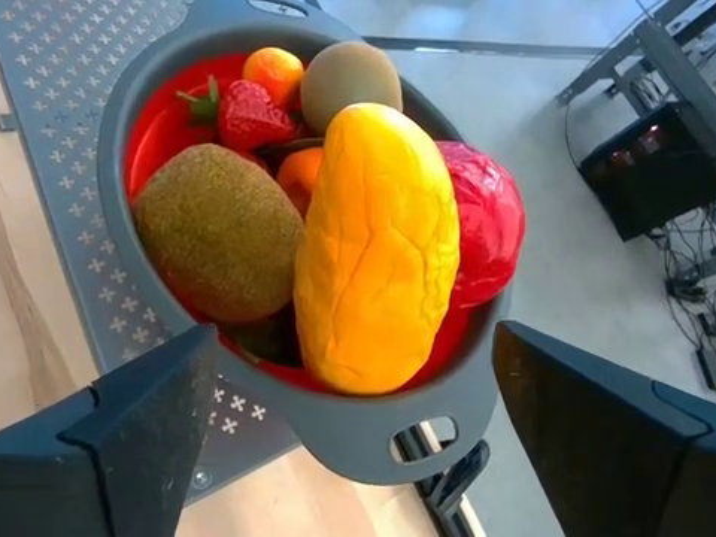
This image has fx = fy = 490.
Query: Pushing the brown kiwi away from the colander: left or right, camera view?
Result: Left
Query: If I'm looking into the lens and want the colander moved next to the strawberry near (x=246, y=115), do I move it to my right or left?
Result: Right
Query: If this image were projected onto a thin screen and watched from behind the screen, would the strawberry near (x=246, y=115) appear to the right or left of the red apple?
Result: Right
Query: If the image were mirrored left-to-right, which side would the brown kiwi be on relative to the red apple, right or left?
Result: Right
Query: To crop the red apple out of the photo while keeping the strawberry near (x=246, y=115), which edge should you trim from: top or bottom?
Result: Bottom
